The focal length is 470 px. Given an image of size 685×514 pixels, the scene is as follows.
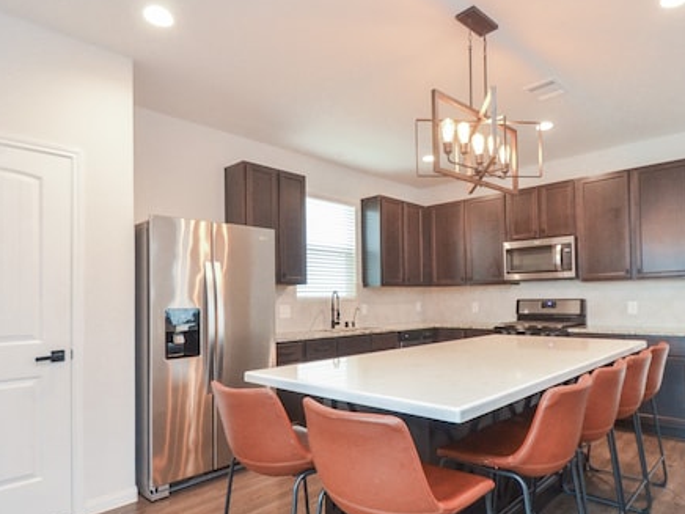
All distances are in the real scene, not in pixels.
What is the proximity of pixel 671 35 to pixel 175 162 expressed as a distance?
3.59 m

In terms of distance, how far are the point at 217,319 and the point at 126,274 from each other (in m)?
0.64

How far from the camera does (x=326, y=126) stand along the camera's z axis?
4175mm

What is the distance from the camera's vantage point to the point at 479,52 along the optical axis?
2863 millimetres

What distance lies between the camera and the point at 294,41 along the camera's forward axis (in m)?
2.85

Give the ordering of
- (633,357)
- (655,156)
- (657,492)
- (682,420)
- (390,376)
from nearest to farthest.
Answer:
(390,376), (633,357), (657,492), (682,420), (655,156)

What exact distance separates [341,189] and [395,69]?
236 cm

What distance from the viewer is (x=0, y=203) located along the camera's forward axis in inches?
104

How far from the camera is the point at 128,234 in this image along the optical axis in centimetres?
305

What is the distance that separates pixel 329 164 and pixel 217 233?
220cm

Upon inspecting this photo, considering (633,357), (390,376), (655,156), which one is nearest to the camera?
(390,376)

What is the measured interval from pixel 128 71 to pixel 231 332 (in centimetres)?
180

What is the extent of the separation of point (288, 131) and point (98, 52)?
5.33 feet

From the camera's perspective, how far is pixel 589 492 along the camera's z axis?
2733 millimetres

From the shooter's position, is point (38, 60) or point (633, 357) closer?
point (633, 357)

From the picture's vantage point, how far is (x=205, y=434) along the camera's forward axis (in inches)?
127

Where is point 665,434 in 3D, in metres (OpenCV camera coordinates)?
(2.75, 1.51, 3.71)

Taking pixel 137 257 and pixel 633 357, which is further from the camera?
pixel 137 257

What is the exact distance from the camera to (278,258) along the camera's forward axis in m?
4.28

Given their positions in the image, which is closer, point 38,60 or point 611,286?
point 38,60

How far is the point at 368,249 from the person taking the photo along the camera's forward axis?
5486mm

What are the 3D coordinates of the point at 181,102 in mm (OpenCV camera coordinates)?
(-1205, -1165, 3753)

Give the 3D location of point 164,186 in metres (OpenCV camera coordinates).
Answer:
(-1.41, -0.56, 3.95)
